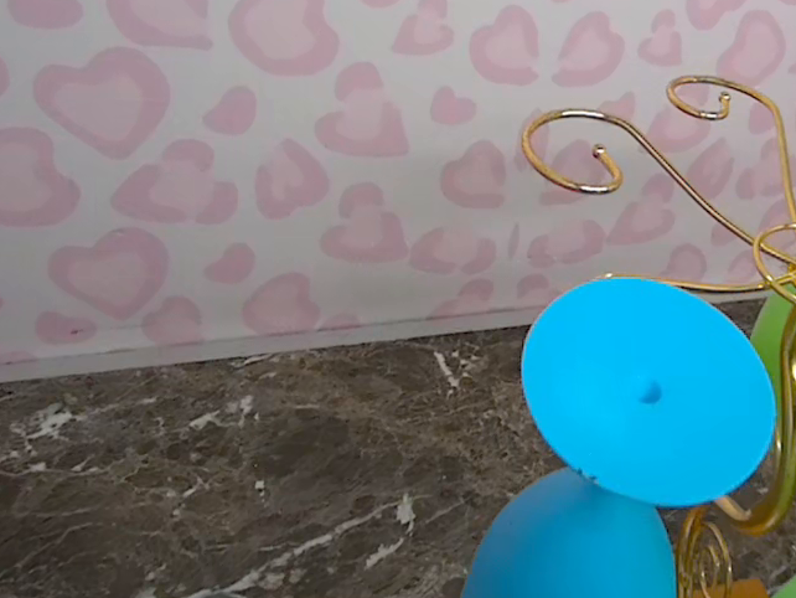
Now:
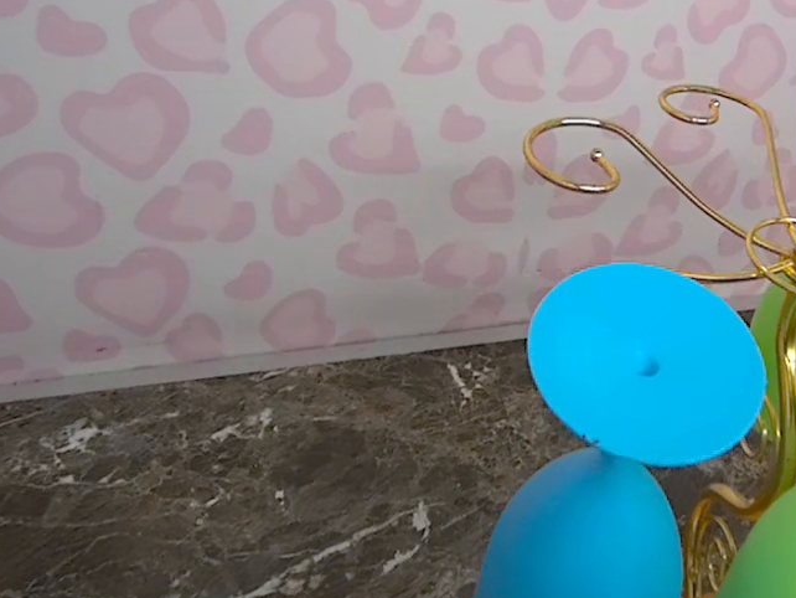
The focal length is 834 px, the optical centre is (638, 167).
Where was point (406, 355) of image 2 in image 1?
[391, 342]
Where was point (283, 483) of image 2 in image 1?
[263, 473]
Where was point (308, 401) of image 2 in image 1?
[290, 388]
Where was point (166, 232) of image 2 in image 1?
[144, 212]
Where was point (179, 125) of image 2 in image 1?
[158, 102]
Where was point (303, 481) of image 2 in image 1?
[284, 472]
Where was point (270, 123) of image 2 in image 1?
[254, 102]
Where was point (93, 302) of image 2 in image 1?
[67, 283]
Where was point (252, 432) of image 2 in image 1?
[232, 420]
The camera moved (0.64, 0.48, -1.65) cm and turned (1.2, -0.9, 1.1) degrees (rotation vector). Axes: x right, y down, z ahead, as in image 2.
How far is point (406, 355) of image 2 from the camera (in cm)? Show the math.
In image 1: (391, 342)
Lens distortion: small, but non-square pixels can throw off triangulation
Estimated depth ≈ 70.7 cm
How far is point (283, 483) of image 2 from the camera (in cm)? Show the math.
In image 1: (263, 473)
Lens distortion: small, but non-square pixels can throw off triangulation
Estimated depth ≈ 58.2 cm
